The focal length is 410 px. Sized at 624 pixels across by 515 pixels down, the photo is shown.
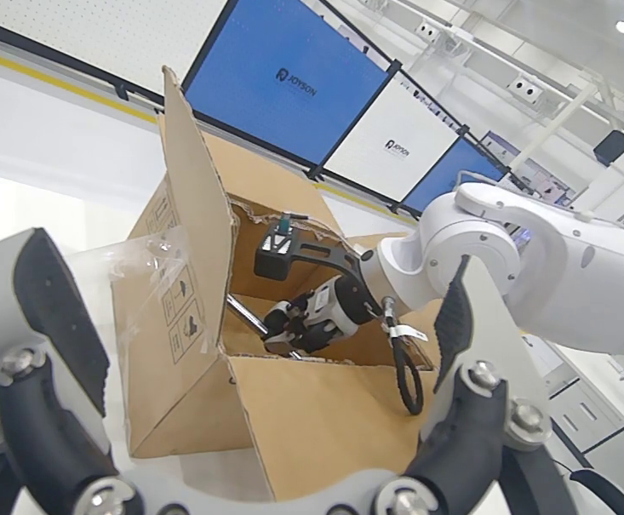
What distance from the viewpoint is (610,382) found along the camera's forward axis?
1685mm

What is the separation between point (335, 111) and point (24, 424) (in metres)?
3.209

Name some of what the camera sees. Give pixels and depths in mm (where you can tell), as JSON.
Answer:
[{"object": "rod", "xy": [243, 312]}, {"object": "box", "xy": [180, 375], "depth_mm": 322}]

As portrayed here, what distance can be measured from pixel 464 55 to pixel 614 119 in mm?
2216

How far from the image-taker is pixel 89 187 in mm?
1550

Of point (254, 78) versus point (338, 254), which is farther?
point (254, 78)

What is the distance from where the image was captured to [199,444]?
0.386 meters

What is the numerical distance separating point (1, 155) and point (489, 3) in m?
7.273

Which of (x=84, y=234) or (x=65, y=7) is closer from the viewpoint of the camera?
(x=84, y=234)

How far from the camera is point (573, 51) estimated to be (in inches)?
234.09

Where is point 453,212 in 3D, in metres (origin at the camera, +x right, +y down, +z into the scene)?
(0.120, -0.039, 0.365)

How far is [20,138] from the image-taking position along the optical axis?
4.814 ft

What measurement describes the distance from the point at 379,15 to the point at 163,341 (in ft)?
23.934

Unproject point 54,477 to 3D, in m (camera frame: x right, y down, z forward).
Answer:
(-0.044, 0.038, 0.064)

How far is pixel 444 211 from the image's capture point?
37.0 centimetres

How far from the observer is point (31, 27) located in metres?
1.747

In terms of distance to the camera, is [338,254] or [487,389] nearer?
[487,389]

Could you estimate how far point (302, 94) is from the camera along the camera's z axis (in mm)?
2820
